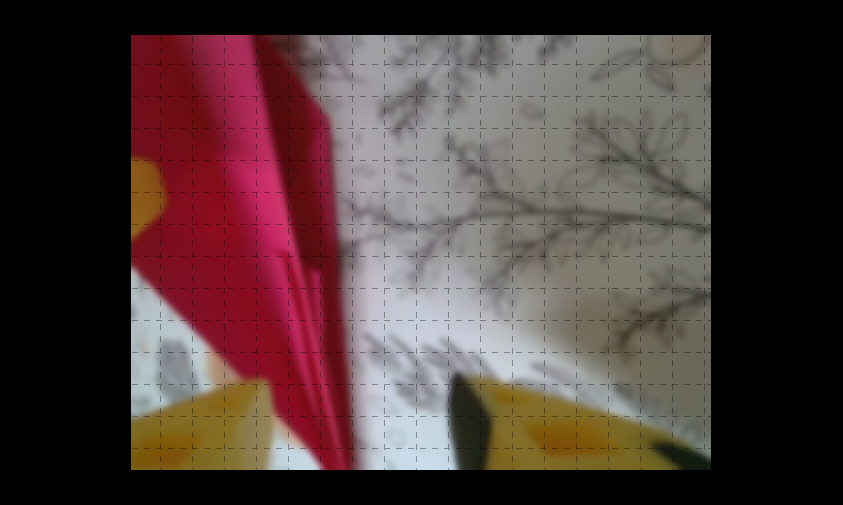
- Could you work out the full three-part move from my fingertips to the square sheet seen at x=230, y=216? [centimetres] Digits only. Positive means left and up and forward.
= 4.7, 0.8, 7.8
